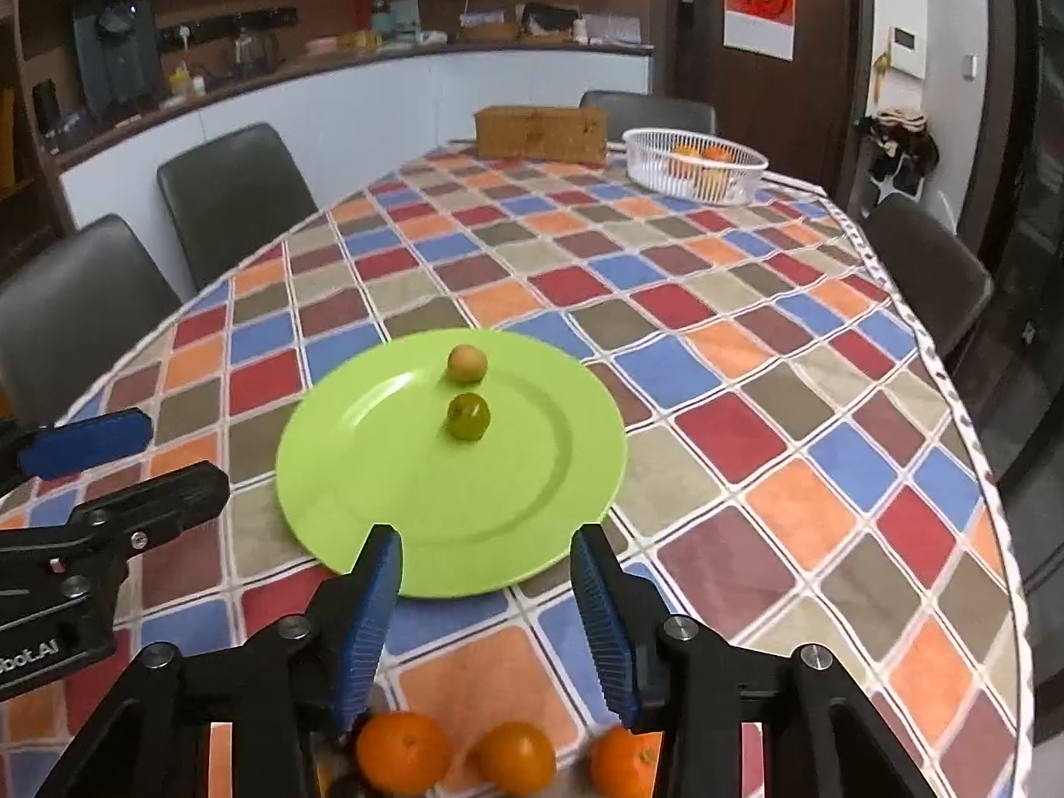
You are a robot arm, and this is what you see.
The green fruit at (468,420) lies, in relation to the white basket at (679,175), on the left side of it in the image.
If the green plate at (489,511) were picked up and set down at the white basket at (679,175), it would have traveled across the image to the right.
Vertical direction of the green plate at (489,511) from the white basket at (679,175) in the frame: down
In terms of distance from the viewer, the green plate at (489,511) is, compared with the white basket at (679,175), closer.
